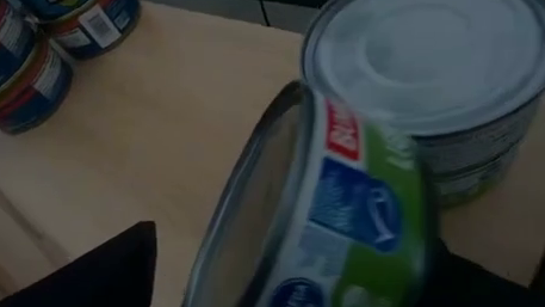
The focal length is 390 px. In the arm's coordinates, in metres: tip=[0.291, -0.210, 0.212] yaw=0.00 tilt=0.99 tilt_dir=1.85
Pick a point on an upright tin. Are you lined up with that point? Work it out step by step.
Upright tin: at (450, 59)
Where the gripper would land, going straight down: (316, 298)
Error right in the picture: about 0.066 m
Error up in the picture: about 0.062 m
Picture right, in the arm's axes = (cos(yaw), sin(yaw)) = (cos(0.00), sin(0.00)) = (1.000, 0.000)
Picture up, in the arm's axes = (-sin(yaw), cos(yaw)) = (0.000, 1.000)
Move = error right * picture right + error up * picture up = 0.066 * (1.000, 0.000) + 0.062 * (0.000, 1.000) = (0.066, 0.062) m
Goal = tip + move = (0.291, -0.210) + (0.066, 0.062) = (0.357, -0.148) m
Distance to move = sqrt(0.066^2 + 0.062^2) = 0.091 m
Lined up (within 0.02 m)? 0.091 >= 0.02, so no
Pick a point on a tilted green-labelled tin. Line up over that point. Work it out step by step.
Tilted green-labelled tin: at (342, 238)
Where the gripper would land, going straight down: (316, 298)
Error right in the picture: about 0.024 m
Error up in the picture: about -0.016 m (as if seen from straight overhead; perspective puts the point's pixel above the landing spot)
Picture right, in the arm's axes = (cos(yaw), sin(yaw)) = (cos(0.00), sin(0.00)) = (1.000, 0.000)
Picture up, in the arm's axes = (-sin(yaw), cos(yaw)) = (0.000, 1.000)
Move = error right * picture right + error up * picture up = 0.024 * (1.000, 0.000) + (-0.016) * (0.000, 1.000) = (0.024, -0.016) m
Goal = tip + move = (0.291, -0.210) + (0.024, -0.016) = (0.315, -0.226) m
Distance to move = sqrt(0.024^2 + (-0.016)^2) = 0.029 m
Lined up before moving (within 0.02 m)? 0.029 >= 0.02, so no
